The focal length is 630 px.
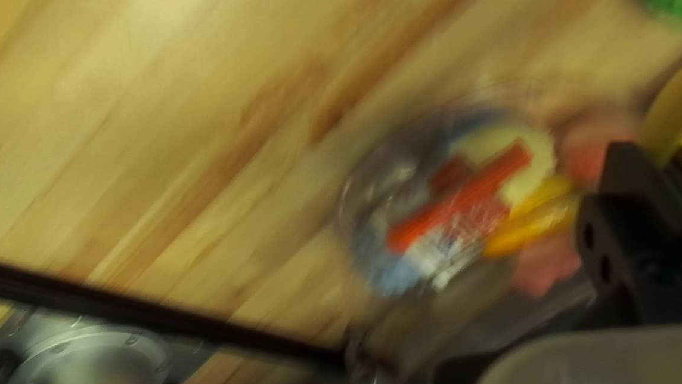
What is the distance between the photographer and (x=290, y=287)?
1.958 ft

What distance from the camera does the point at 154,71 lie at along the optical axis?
0.403 meters

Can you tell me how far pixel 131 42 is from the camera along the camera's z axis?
0.385 meters

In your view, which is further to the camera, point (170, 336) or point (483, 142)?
point (170, 336)

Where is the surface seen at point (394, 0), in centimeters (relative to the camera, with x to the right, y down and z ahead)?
(3.7, -12.8, 42.4)

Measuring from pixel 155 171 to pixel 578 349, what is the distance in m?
0.414

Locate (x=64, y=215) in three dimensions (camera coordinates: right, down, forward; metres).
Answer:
(-0.193, 0.016, 0.454)

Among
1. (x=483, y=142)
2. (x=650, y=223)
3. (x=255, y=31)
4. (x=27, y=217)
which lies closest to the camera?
(x=650, y=223)

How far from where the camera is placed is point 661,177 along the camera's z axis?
0.127 m

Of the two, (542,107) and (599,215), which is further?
(542,107)

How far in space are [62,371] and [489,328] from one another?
1.185 feet

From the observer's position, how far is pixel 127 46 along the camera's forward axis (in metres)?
0.386

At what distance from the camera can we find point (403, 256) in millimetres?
446

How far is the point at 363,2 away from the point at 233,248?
0.232 m

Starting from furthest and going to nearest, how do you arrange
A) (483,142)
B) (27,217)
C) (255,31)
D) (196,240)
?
(196,240)
(483,142)
(27,217)
(255,31)

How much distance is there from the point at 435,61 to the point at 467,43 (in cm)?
2.7

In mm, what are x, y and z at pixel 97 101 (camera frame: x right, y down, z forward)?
(-150, -56, 404)

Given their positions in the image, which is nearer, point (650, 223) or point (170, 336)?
point (650, 223)

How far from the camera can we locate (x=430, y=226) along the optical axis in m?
0.437

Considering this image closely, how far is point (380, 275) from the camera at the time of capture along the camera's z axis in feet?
1.548

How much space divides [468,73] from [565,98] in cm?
11.1

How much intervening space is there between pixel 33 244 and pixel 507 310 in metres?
0.392

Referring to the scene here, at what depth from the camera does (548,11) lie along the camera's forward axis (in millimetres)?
473
